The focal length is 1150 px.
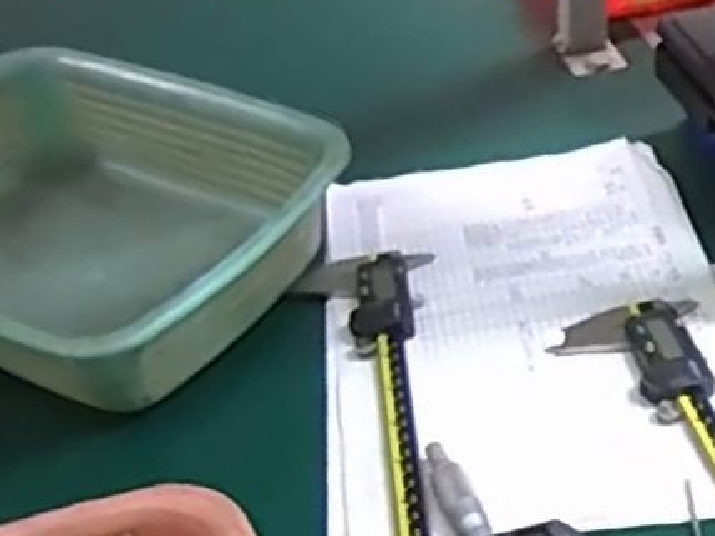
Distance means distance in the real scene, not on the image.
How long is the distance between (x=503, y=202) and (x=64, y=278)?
264 millimetres

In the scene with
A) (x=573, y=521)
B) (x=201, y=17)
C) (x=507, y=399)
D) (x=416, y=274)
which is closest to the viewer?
(x=573, y=521)

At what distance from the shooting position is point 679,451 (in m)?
0.534

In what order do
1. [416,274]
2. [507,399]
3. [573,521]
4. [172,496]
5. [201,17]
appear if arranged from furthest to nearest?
[201,17], [416,274], [507,399], [573,521], [172,496]

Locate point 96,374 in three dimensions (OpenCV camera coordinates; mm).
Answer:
(-122, 50, 546)

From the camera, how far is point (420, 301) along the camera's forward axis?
0.629 meters

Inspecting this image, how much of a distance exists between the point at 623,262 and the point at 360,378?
0.169 metres

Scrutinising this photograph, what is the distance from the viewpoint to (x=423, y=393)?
1.884 feet

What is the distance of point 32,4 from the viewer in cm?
99.8

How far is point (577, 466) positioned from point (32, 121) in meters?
0.409

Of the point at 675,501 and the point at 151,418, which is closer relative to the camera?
the point at 675,501

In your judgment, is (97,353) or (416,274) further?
(416,274)

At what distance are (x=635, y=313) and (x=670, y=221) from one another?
9.0 cm

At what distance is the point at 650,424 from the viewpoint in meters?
0.551

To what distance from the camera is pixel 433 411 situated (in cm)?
56.2

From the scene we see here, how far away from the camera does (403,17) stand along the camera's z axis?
1293 millimetres

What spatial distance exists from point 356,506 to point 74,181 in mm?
323

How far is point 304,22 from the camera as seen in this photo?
121.7 centimetres

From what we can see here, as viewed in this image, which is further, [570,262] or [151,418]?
[570,262]

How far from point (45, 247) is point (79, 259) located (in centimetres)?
2.3

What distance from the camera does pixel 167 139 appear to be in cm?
72.0

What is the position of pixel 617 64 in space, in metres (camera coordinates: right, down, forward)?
(0.187, -0.146, 0.822)

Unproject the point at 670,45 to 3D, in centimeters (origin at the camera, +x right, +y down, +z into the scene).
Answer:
(19.4, -13.8, 70.8)
